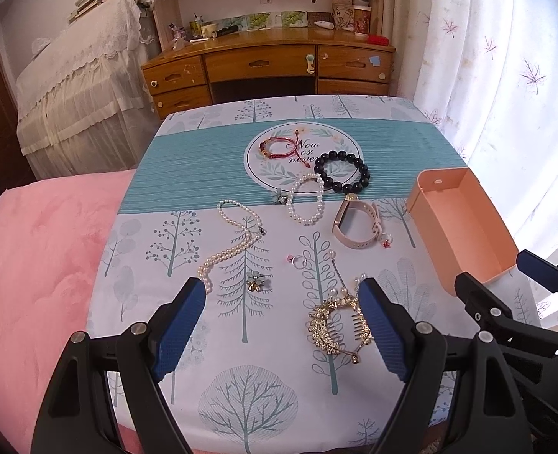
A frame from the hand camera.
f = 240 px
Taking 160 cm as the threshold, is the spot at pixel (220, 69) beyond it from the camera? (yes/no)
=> no
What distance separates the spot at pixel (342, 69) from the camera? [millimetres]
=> 826
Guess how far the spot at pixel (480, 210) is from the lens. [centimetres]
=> 26.7
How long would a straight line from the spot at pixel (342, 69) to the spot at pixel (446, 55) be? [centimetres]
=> 49.0
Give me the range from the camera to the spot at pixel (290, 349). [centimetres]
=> 21.9
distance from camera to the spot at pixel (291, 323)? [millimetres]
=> 235
